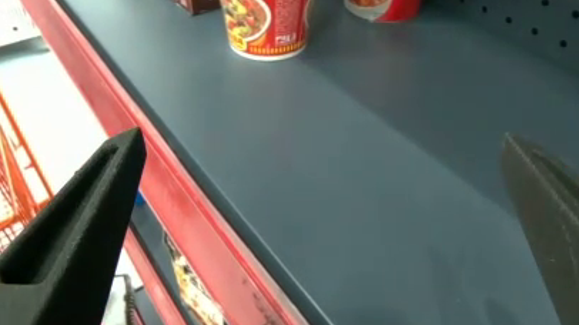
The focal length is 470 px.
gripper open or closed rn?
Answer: It's open, with the fingers wide apart.
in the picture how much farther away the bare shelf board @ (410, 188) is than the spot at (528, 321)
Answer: 59 mm farther.
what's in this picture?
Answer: A wrist camera view of a dark grey store-style shelf with a red front edge, a couple of red cups near the top, and black gripper fingers at the sides.
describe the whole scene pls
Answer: The view is tilted over a mostly empty dark grey shelf with a red front edge, with red printed cups at the top and a perforated back panel at the upper right. Black gripper fingers come in from the left and right. Past the shelf edge there's a bright floor, an orange wire basket or cart, and some items lower down.
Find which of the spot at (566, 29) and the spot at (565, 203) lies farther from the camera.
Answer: Looks like the spot at (566, 29).
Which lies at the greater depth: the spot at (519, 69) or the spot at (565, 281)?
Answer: I'd go with the spot at (519, 69).
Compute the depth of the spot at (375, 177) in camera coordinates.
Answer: About 293 mm from the camera.
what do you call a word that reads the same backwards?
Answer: a palindrome
